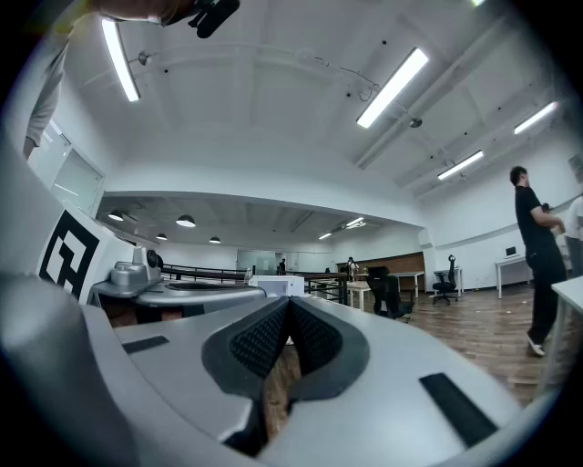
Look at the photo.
Compare the depth of the point near (276,285) and the spot at (393,252). Which is farther? the spot at (393,252)
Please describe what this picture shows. The picture shows a wide-angle view past the jaws of a grey gripper into a spacious white room with a wooden floor, office furniture and people.
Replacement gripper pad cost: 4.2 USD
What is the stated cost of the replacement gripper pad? 4.2 USD
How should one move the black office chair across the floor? Roll it gently on its base.
What's the camera's distance to the spot at (383,198)? 2.97 meters
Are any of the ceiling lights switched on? Yes, several ceiling lights are switched on.
What's the distance to the spot at (373,274) from the camera position? 1.70 meters
